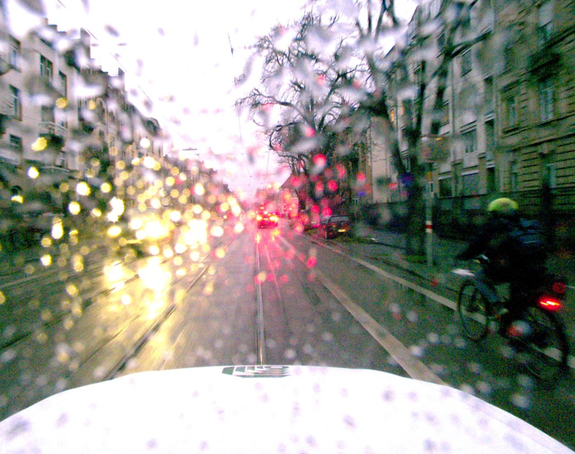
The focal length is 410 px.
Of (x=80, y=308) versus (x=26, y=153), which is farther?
(x=26, y=153)

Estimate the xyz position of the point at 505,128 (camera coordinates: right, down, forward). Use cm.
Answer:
(1262, -576, 2524)

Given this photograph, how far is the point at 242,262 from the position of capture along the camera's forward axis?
1262cm

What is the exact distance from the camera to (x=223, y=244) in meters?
19.9

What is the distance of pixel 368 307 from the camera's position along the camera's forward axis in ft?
22.6

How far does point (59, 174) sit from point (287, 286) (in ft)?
104

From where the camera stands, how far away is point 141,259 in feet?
45.1

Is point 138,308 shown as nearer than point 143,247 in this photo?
Yes

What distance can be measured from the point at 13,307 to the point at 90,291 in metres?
1.72

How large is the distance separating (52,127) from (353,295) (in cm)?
3130

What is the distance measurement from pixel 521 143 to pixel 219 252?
18085 mm

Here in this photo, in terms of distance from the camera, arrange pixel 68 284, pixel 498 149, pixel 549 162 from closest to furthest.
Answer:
pixel 68 284 < pixel 549 162 < pixel 498 149

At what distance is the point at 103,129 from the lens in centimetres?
4411

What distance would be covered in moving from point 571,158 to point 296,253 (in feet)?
47.4

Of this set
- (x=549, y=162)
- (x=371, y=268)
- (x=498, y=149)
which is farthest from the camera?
(x=498, y=149)

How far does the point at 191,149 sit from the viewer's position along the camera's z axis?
45457 millimetres

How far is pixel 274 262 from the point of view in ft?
40.7

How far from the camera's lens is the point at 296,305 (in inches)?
273

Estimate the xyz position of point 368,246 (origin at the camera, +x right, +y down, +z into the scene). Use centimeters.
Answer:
(350, 83, 1879)

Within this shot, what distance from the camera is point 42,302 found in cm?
707

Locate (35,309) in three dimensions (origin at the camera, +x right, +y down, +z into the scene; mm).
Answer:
(-4268, 1366, 6574)

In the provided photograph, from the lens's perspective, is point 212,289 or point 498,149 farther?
point 498,149

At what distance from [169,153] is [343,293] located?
22477mm
